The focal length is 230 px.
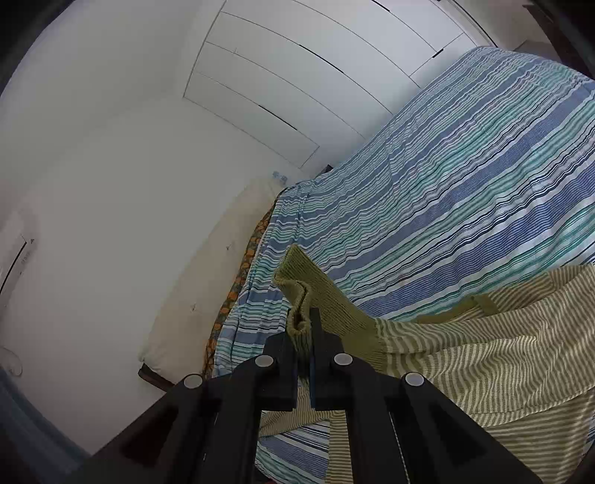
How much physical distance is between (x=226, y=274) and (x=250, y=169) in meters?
1.24

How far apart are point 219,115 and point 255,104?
1.626ft

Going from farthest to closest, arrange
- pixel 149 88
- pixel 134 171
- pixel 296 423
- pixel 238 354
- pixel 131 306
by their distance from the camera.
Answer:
pixel 149 88 > pixel 134 171 > pixel 131 306 > pixel 238 354 > pixel 296 423

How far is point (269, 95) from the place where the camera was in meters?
1.88

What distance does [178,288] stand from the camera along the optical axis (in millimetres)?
1178

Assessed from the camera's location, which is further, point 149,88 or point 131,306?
point 149,88

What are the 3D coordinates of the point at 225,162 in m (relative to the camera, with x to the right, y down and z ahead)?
(-0.696, -0.868, 1.936)

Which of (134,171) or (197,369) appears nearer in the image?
(197,369)

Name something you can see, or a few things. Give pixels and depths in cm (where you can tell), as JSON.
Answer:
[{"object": "striped sleeve", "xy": [465, 357]}, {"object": "white wall", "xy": [112, 168], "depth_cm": 126.5}]

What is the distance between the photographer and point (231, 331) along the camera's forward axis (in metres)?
0.97

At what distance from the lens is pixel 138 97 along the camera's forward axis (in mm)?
1646

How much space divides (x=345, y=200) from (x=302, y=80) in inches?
57.89

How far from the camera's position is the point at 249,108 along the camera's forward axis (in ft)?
6.67

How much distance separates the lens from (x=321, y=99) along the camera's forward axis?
1.80 metres

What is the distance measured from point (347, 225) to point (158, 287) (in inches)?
43.97

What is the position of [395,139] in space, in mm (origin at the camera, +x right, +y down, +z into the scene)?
(481, -590, 988)

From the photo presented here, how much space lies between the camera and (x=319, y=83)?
167.6 cm

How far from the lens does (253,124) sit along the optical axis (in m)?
2.18
